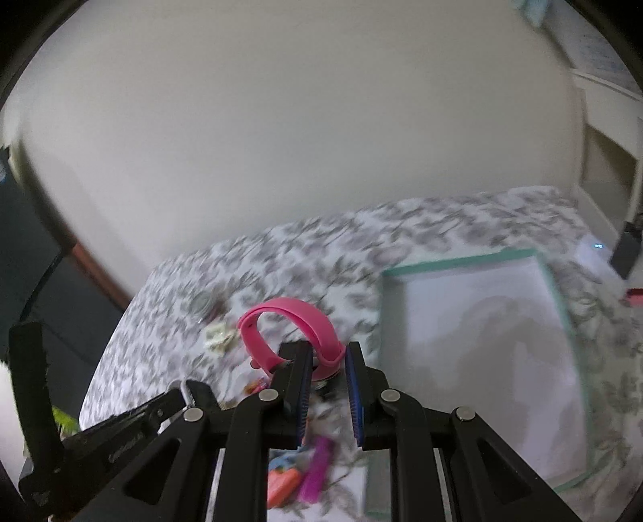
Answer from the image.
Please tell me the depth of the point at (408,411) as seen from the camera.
2.6 in
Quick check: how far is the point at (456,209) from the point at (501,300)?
8.2 in
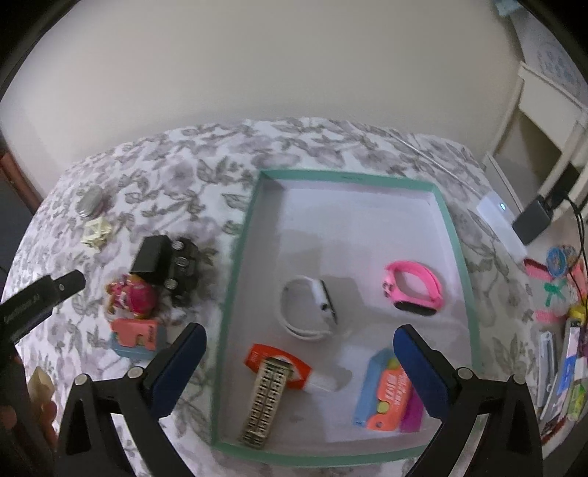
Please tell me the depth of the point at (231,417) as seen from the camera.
6.0 in
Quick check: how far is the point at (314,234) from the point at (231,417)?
7.9 in
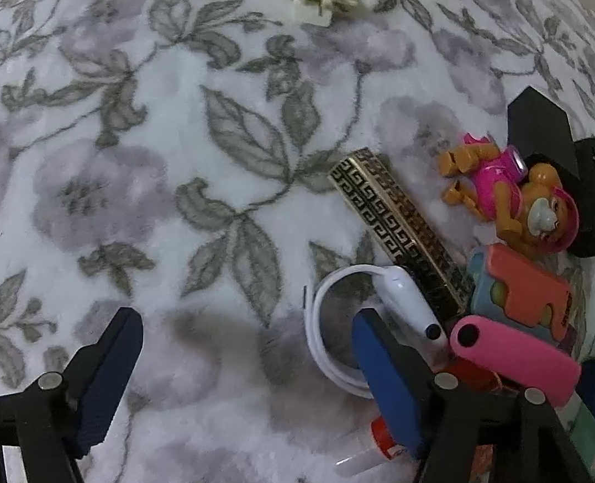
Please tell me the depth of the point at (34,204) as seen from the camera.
5.0 in
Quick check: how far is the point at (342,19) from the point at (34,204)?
7.6 in
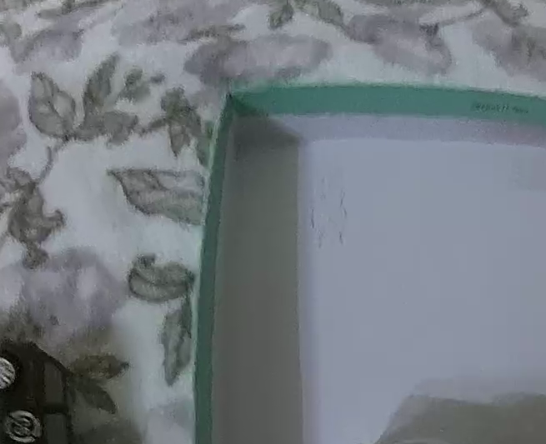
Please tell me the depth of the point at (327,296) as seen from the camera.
7.0 in
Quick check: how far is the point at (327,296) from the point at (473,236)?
2.5 in
